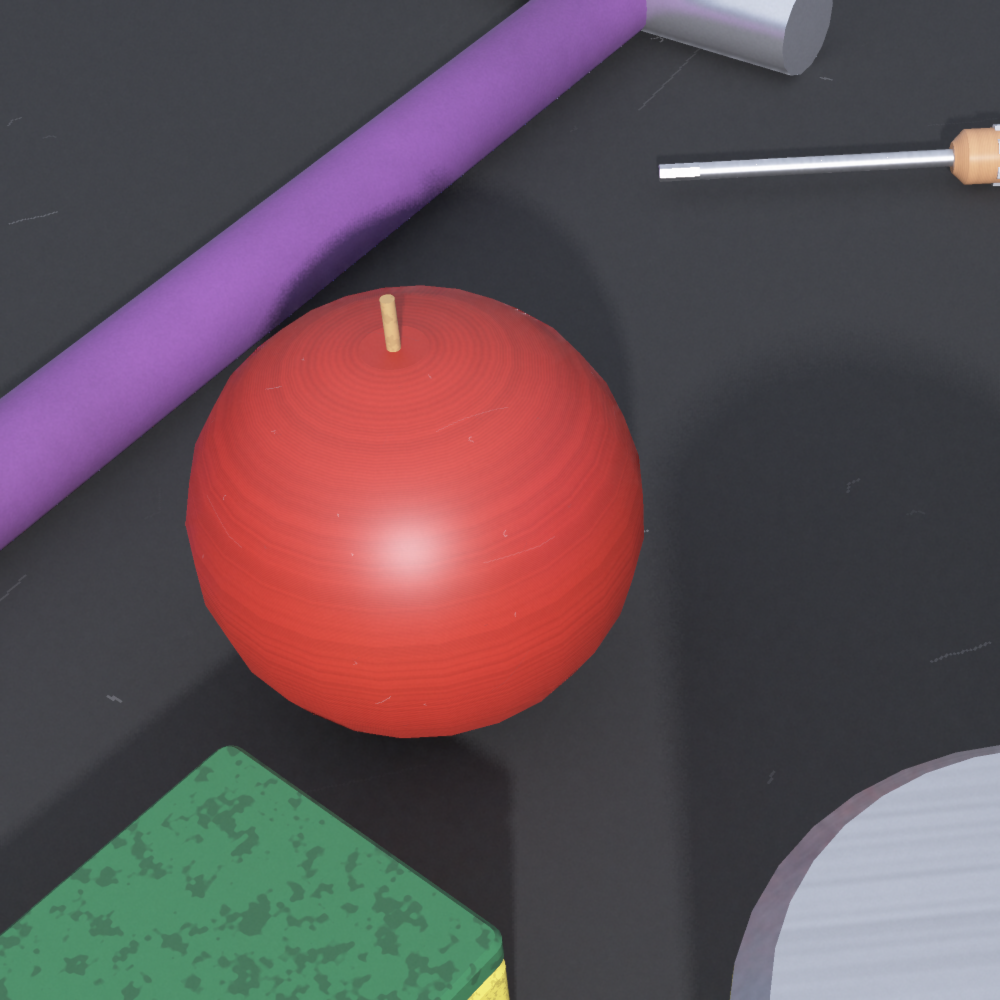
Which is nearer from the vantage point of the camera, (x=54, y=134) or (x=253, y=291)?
(x=253, y=291)

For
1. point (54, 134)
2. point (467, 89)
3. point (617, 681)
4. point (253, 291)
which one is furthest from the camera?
point (54, 134)

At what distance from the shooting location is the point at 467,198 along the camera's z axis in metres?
0.479

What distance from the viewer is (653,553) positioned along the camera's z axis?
0.383m

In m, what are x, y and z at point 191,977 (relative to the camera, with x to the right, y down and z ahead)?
(-0.046, 0.071, 0.278)

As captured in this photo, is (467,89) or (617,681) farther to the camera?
(467,89)

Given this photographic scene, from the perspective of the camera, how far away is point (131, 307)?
41.4cm

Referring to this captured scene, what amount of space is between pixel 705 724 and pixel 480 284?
0.146 m

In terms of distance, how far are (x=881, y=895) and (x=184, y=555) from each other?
0.228m

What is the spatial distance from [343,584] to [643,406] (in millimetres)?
130

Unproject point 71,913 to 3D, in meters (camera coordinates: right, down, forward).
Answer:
(-0.066, 0.063, 0.287)

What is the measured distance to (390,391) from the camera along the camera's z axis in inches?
12.15

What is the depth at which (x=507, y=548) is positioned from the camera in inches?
11.99

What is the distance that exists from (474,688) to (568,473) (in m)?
0.040

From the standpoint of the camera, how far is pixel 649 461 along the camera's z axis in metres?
0.403

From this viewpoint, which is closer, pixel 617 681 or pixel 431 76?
pixel 617 681

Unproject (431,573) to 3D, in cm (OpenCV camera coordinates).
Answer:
(-1.1, 1.2, 30.2)

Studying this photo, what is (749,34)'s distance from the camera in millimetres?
499

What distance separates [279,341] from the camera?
0.328 m

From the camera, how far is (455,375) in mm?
311

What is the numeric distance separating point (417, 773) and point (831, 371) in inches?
5.53

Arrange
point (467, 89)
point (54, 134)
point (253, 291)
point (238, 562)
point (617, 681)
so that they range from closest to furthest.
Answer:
point (238, 562) → point (617, 681) → point (253, 291) → point (467, 89) → point (54, 134)
